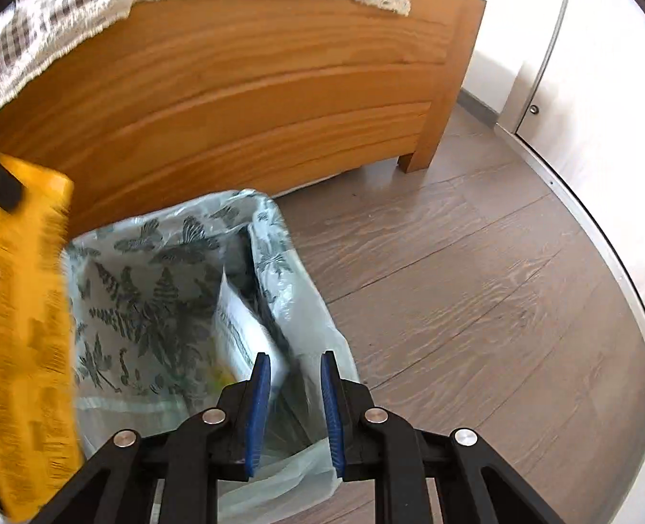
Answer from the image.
[request] Given 20 cm, is the wooden floor near column 466, row 279 nearer the camera than that? (yes/no)
[reply] No
[request] Is the point at column 396, row 424 less than 10 cm away from where the picture was taken? (yes/no)
[reply] Yes
[request] How far does the point at column 388, row 183 lie from the point of view of this shot (centimeters)? Digits only.
[reply] 59.0
[request] Tell me how far into the scene the point at column 79, row 154 sits, measured from the camera. Report lengths in centimeters. Digits only.
[reply] 22.2
[request] What's the camera's distance to the point at column 74, row 255 (centimeters)? Digits only.
[reply] 21.1
[request] Which of the point at column 518, row 119 or the point at column 338, row 126 is the shorter distance from the camera?
[reply] point at column 338, row 126
